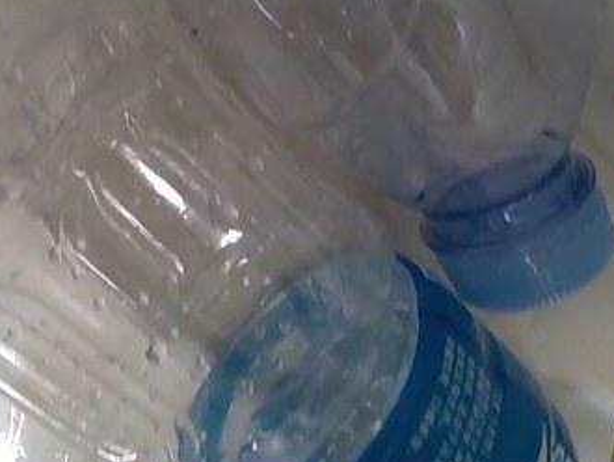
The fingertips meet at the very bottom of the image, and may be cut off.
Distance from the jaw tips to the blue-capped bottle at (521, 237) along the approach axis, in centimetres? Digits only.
4
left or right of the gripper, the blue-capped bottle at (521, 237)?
right
